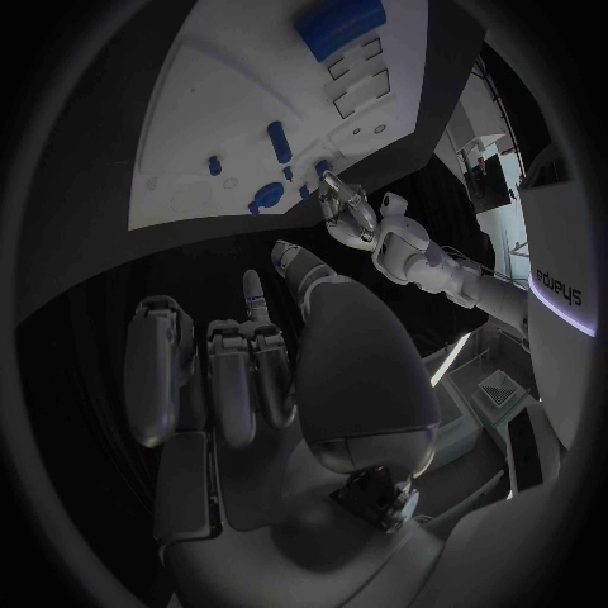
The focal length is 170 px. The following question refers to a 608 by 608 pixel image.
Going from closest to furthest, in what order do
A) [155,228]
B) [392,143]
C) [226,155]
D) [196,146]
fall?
[196,146]
[226,155]
[155,228]
[392,143]

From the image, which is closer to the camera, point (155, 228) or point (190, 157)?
point (190, 157)

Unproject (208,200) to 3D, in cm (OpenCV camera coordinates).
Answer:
(-14.7, -13.2, 23.2)

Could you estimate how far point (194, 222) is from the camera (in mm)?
271

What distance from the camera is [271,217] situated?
48.2 centimetres

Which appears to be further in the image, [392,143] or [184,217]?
[392,143]

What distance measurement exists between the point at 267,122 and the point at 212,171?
71 mm

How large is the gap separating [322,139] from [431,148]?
1.400 ft

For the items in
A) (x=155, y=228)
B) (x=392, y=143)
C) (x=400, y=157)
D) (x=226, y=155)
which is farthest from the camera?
(x=400, y=157)

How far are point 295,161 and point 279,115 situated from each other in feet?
0.389

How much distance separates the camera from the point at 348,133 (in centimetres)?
21.3

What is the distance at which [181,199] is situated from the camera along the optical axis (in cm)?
18.8

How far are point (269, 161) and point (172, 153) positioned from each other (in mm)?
139

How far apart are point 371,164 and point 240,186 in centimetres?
35.2

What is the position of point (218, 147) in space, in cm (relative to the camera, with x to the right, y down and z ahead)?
(-8.3, -12.8, 13.5)

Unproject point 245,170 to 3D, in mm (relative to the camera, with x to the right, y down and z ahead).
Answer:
(-76, -149, 203)

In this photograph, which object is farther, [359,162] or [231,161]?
[359,162]

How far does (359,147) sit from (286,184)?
158 mm

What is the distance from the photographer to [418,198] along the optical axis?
107.7cm

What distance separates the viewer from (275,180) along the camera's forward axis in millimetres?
283

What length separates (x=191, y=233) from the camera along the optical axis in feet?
0.999

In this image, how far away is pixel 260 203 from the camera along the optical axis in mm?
311

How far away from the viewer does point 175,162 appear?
117mm
